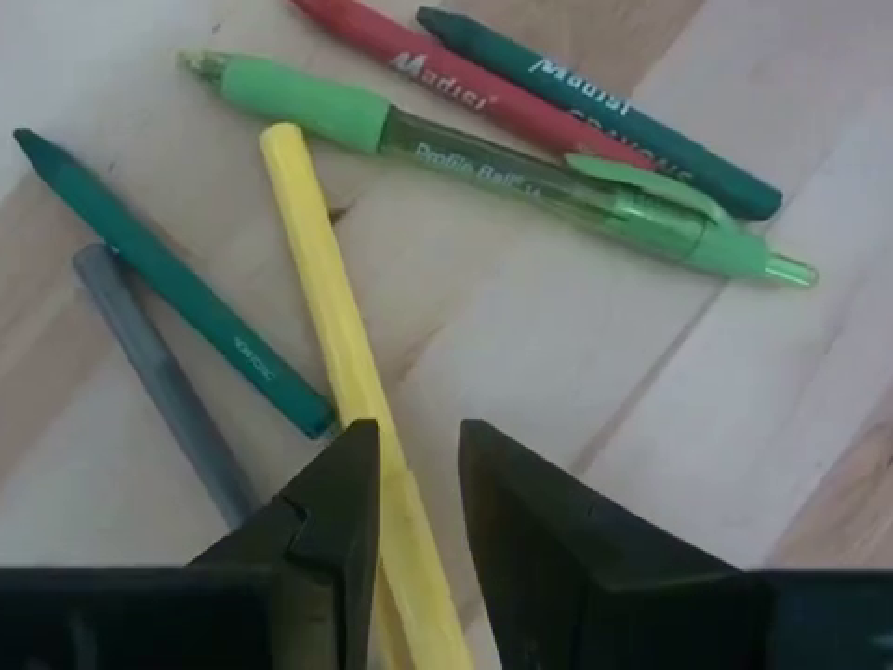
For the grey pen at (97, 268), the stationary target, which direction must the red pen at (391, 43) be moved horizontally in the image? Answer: left
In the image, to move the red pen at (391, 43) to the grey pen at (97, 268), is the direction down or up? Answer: down
